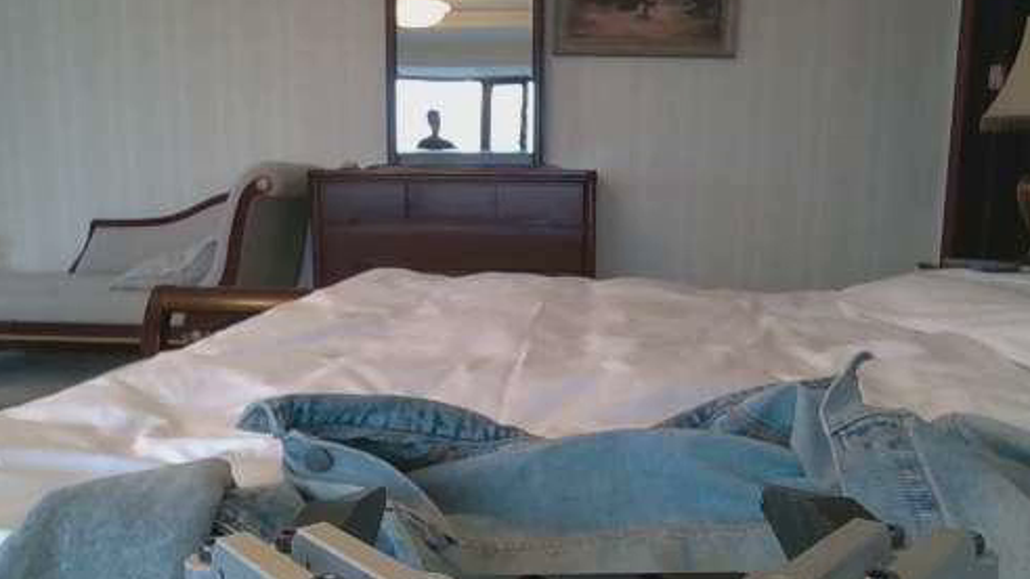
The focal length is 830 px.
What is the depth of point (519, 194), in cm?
329.8
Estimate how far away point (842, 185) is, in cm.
369.4
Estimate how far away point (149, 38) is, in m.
3.754
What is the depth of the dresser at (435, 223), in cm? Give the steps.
Real size ≈ 113.7 cm
Opposite edges: (313, 228), (594, 217)
Size in pixels = √((594 - 313)² + (228 - 217)²) = 281 px
Depth = focal length · real size / size in pixels = 830 · 113.7 / 281 = 335.8 cm
